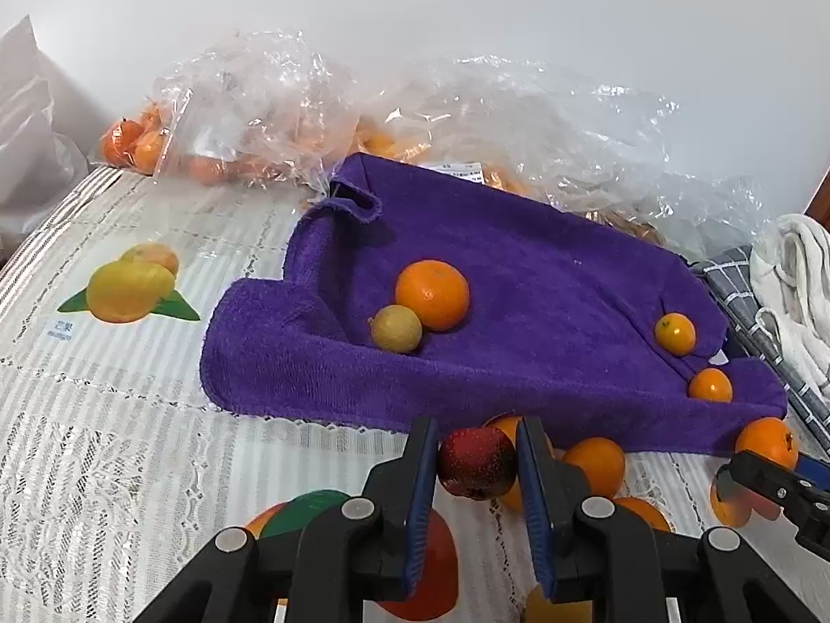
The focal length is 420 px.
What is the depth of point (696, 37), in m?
0.36
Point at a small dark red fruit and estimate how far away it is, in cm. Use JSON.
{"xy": [476, 460], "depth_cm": 10.6}
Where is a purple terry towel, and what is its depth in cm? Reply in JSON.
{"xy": [570, 296], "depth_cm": 31.3}
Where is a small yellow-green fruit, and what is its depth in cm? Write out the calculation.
Pixel: (396, 326)
Endpoints: (370, 329), (422, 329)
Apparent size = 422 - 370 = 52 px
True size ≈ 2.5 cm
Distance from the camera = focal length * true size / apparent size = 420 * 2.5 / 52 = 20.2 cm
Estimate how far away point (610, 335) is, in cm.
29.4
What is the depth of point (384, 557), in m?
0.07
